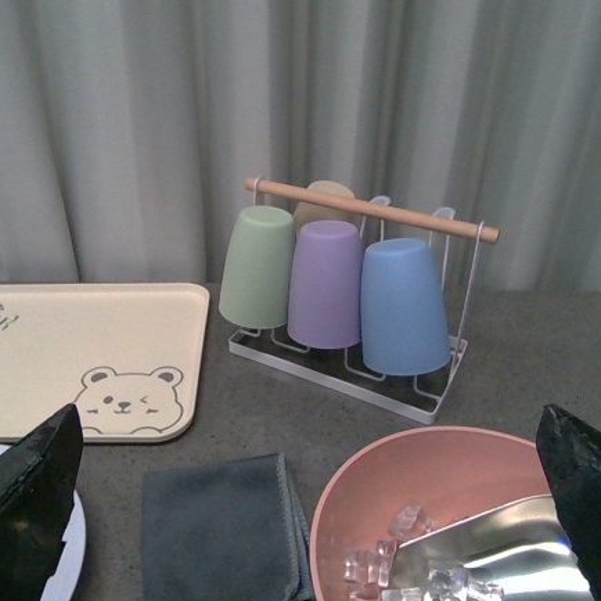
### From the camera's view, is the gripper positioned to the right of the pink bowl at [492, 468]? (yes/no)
No

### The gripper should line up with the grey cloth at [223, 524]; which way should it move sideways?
Left

